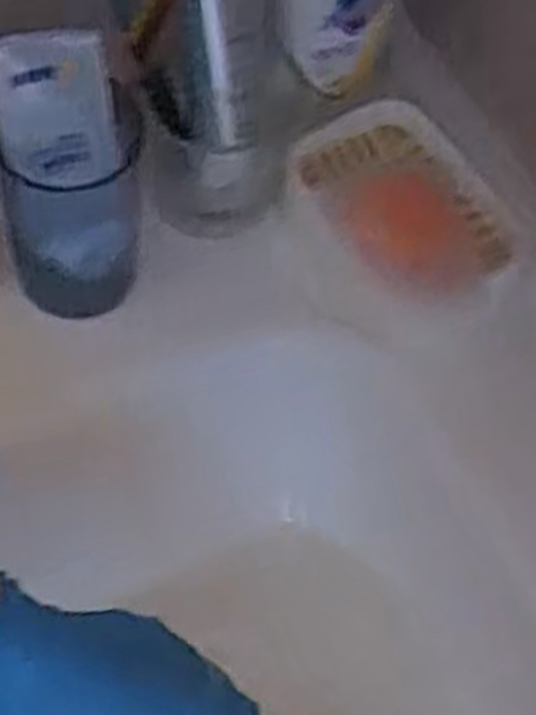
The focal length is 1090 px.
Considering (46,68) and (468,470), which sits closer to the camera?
(46,68)

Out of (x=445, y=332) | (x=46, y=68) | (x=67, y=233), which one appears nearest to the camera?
(x=46, y=68)

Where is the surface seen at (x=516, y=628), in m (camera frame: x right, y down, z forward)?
(0.146, 0.160, 0.646)

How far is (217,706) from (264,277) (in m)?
0.229

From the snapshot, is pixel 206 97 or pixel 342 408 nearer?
pixel 206 97

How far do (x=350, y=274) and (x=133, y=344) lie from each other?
0.116 metres

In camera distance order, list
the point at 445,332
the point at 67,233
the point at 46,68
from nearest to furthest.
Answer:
the point at 46,68 < the point at 67,233 < the point at 445,332

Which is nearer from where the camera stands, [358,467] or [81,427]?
[81,427]

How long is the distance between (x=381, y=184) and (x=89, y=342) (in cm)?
17.5

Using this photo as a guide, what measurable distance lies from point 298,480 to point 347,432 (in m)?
0.037

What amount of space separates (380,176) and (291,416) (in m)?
0.134

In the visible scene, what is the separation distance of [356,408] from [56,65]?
240 mm

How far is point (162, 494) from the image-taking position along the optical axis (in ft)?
1.896

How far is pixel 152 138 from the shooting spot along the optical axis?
534 millimetres

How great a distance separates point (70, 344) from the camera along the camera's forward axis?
0.566m

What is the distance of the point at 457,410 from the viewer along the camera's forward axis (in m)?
0.612

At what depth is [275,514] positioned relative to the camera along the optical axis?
1.991 feet

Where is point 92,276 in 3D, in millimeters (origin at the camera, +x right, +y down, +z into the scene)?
(-89, -41, 556)

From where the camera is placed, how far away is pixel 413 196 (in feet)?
1.960

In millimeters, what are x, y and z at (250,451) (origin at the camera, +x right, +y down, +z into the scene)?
(-9, 51, 591)

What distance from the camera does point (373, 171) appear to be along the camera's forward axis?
601 mm

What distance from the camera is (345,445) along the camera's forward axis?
1.993ft

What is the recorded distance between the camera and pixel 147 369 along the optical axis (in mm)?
562
